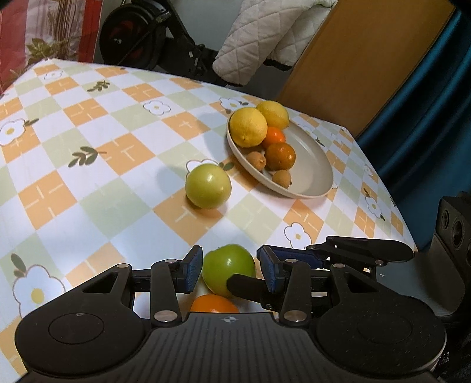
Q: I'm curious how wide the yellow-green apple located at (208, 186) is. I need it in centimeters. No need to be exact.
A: About 5 cm, judging by the image.
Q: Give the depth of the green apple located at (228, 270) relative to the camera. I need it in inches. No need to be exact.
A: Its depth is about 6 in.
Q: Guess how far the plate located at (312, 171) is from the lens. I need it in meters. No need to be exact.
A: The depth is 0.37 m.
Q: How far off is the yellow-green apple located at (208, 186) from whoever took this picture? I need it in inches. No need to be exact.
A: 8 in.
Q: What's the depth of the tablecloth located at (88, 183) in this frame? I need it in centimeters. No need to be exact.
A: About 20 cm from the camera.
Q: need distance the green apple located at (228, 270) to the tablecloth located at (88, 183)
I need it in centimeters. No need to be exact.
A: About 17 cm, straight-line.
